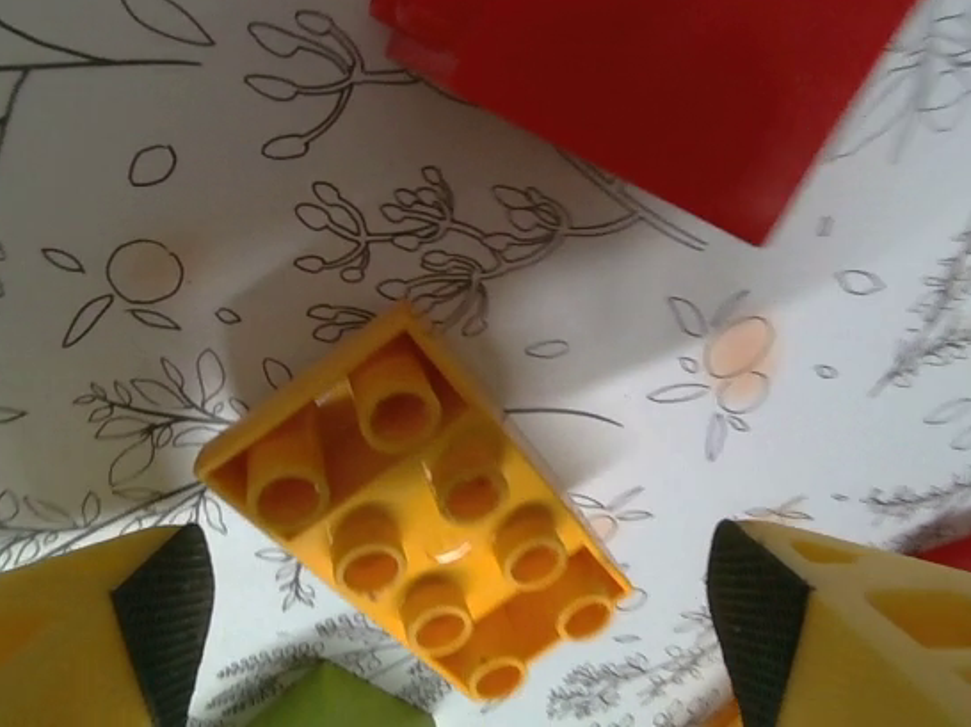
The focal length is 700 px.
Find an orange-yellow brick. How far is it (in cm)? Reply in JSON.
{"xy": [413, 523], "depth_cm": 9.0}
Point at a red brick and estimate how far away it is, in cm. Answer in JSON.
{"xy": [671, 34], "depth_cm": 6.0}
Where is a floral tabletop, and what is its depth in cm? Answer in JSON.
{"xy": [84, 141], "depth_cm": 8.0}
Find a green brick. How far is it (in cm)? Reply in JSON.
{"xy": [337, 695], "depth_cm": 12.0}
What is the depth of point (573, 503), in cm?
12.4
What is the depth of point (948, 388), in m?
0.137
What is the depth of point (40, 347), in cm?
8.8
